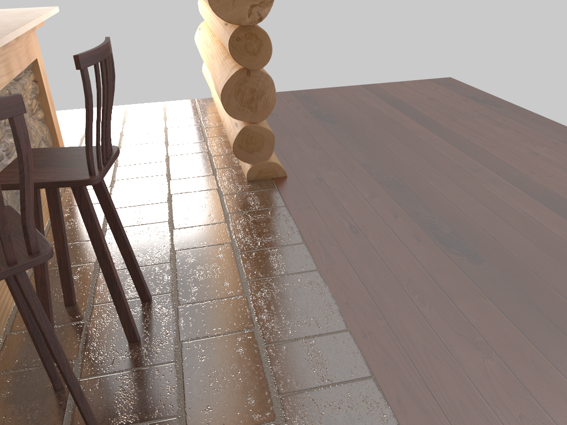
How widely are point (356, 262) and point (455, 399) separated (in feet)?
3.39

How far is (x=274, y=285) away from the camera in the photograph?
2683 millimetres

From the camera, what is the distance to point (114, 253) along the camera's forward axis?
118 inches

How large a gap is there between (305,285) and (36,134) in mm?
2307

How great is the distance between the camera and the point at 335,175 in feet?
12.9

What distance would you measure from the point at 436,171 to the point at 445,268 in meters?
1.38

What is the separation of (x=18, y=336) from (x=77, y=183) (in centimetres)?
99

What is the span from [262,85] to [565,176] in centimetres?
244

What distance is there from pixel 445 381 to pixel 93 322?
1.68m

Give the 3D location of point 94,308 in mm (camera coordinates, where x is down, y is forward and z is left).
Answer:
(499, 2549, 982)

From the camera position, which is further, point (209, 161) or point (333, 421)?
point (209, 161)

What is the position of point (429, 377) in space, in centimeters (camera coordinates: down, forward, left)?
(70, 208, -62)

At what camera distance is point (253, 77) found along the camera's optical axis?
3.54m

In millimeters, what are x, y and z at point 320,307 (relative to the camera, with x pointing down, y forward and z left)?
(487, 2503, -191)

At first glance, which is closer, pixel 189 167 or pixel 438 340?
pixel 438 340

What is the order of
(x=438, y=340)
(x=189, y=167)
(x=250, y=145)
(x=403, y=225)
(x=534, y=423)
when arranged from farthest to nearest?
(x=189, y=167) > (x=250, y=145) > (x=403, y=225) > (x=438, y=340) > (x=534, y=423)

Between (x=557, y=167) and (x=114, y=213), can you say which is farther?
(x=557, y=167)

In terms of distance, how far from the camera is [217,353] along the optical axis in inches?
88.1

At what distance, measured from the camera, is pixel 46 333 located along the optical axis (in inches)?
62.4

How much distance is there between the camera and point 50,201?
2.24 m

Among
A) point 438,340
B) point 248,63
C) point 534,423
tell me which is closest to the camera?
point 534,423

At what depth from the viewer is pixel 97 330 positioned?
2.40 m

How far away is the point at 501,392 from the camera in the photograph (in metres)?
2.00
